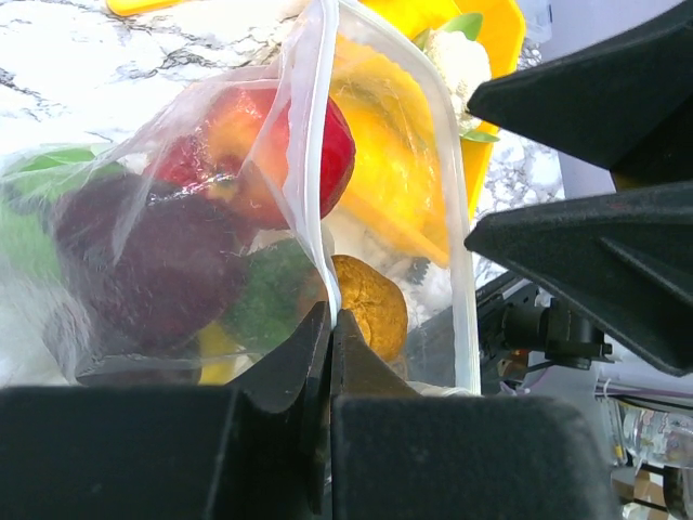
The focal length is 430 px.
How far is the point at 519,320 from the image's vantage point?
586 mm

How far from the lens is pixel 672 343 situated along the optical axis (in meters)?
0.131

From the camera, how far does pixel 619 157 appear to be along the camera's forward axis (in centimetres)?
19.4

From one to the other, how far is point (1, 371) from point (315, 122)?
26.7 centimetres

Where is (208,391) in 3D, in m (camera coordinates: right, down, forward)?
(-0.011, 0.010, 0.034)

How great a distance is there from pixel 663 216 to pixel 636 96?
3.70 inches

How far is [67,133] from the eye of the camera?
0.285 metres

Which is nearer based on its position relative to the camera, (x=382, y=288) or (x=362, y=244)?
(x=382, y=288)

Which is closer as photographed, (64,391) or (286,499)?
(64,391)

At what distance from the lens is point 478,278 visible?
1.916 feet

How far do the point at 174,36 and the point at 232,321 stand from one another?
0.890 ft

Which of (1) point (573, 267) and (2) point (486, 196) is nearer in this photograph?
(1) point (573, 267)

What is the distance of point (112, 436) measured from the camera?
0.031 metres

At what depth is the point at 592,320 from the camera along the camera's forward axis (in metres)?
0.135

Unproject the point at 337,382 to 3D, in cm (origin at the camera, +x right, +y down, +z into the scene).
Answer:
(-0.2, 2.3, 8.3)

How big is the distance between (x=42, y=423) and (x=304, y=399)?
46mm

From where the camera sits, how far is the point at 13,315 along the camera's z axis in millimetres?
265
